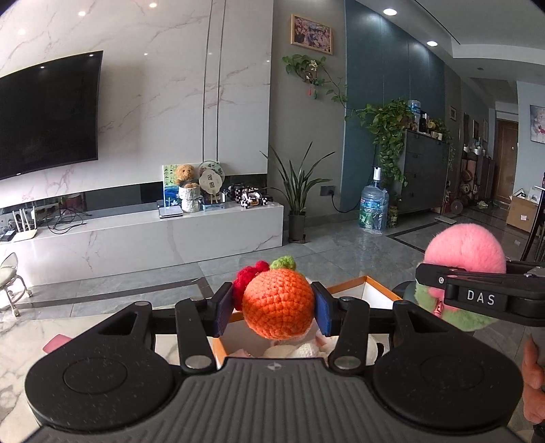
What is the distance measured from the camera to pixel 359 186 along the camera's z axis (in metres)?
2.350

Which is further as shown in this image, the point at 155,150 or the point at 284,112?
the point at 284,112

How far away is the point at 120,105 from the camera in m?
1.221

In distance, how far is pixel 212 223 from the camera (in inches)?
59.01

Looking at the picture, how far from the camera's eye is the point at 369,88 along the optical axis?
2.070 metres

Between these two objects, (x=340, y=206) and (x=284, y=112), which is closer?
(x=284, y=112)

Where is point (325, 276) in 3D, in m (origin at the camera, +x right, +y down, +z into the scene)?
(0.300, 0.280, 1.434)

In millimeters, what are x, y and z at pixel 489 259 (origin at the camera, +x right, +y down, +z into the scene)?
(149, 22, 128)

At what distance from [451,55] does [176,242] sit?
4.167m

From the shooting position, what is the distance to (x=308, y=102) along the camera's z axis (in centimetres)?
184.6

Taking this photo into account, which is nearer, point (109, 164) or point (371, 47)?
point (109, 164)

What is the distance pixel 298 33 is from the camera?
5.231 feet

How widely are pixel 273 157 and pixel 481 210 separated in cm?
384.3

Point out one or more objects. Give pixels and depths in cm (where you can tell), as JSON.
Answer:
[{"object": "orange crocheted fruit", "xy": [278, 303], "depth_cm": 11.4}, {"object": "white marble table", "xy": [20, 337]}, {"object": "orange box", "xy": [378, 288], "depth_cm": 41.1}]

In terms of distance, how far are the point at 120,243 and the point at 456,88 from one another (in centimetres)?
487.9

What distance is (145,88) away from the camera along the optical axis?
126.2 centimetres

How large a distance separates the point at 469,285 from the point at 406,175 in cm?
243.8

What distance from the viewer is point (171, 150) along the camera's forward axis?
1.477 metres
